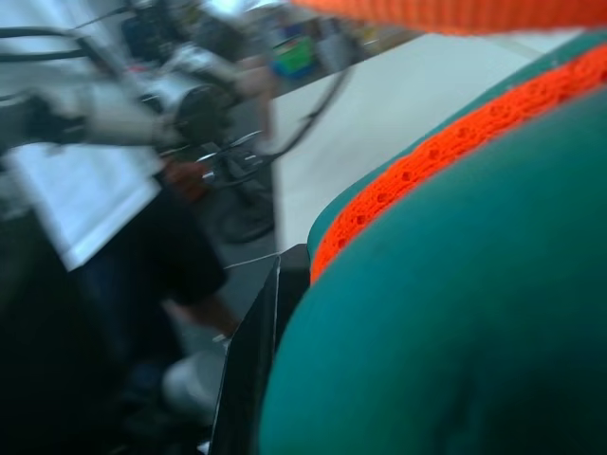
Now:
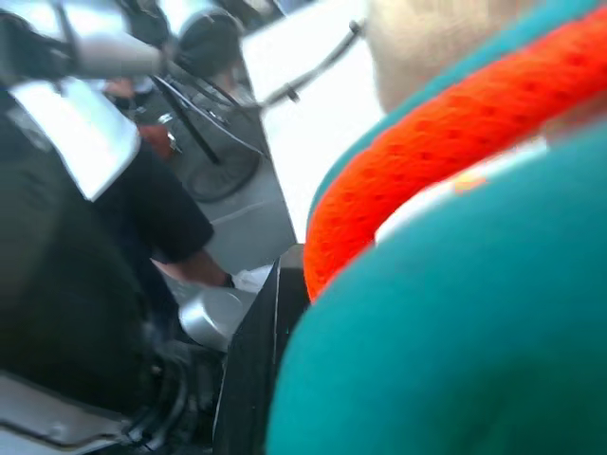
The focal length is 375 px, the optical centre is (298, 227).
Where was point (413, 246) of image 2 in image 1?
moved
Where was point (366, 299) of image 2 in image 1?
moved
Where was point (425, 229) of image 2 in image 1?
moved
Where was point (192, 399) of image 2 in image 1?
out of view
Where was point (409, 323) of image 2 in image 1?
moved
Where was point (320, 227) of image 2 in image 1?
moved
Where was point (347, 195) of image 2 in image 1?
moved
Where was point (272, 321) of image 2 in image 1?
on the gripper
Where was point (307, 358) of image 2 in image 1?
moved
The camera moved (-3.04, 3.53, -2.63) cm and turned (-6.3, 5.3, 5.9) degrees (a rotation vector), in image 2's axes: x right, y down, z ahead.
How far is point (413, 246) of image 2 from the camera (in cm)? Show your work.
Match in image 1: it moved, so can't triangulate
Depth by eye ≈ 5.4 cm
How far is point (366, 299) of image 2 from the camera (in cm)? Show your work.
Match in image 1: it moved, so can't triangulate
Depth by eye ≈ 5.4 cm
